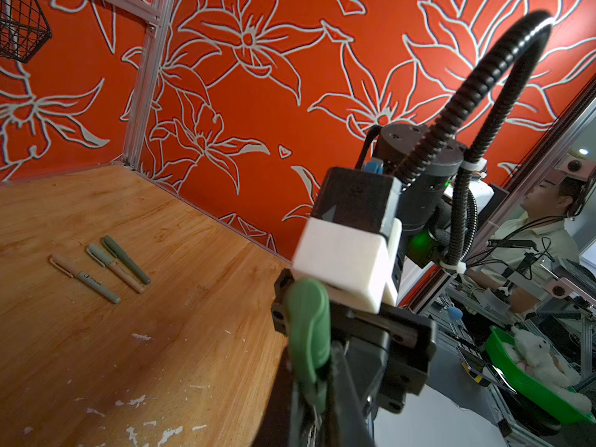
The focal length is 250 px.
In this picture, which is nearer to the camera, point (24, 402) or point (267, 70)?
point (24, 402)

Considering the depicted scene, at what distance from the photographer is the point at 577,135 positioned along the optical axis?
530 mm

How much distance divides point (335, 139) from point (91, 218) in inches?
23.18

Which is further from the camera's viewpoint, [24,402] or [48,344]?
[48,344]

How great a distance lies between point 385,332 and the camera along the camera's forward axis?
152 millimetres

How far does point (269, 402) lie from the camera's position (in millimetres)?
70

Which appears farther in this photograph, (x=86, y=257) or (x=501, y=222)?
(x=501, y=222)

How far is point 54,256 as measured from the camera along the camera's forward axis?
0.435m

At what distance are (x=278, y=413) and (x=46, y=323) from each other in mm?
460

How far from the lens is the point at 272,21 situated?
611mm

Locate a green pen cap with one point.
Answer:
(308, 332)

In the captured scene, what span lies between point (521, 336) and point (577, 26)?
1102 millimetres

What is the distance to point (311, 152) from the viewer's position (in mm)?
706

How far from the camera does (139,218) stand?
0.602m

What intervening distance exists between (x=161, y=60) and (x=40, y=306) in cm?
63.3

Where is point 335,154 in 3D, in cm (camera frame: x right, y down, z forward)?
(10.6, -18.1, 69.5)

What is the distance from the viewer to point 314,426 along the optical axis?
6.4cm

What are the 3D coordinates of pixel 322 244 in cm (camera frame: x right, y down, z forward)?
(1.0, 0.8, 10.3)
